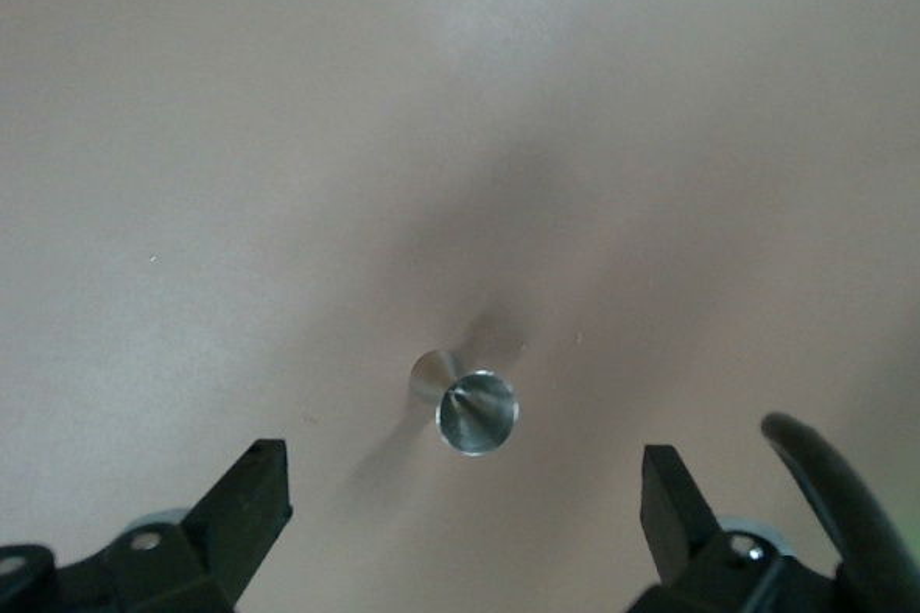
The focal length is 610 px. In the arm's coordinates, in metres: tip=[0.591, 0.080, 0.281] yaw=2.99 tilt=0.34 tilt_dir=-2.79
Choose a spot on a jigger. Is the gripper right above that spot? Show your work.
Jigger: at (467, 409)
Going straight down, the gripper lands at: (374, 360)
Gap right in the image: about 0.047 m
Gap up in the image: about -0.021 m
Image right, in the arm's axes = (cos(yaw), sin(yaw)) = (cos(2.99), sin(2.99)) = (-0.989, 0.151)
Image up, in the arm's axes = (-sin(yaw), cos(yaw)) = (-0.151, -0.989)
Move = gap right * image right + gap up * image up = 0.047 * (-0.989, 0.151) + (-0.021) * (-0.151, -0.989) = (-0.043, 0.028) m
Goal = tip + move = (0.591, 0.080) + (-0.043, 0.028) = (0.548, 0.108) m
Distance to move = sqrt((-0.043)^2 + 0.028^2) = 0.051 m
Lined up (within 0.02 m)? 0.051 >= 0.02, so no
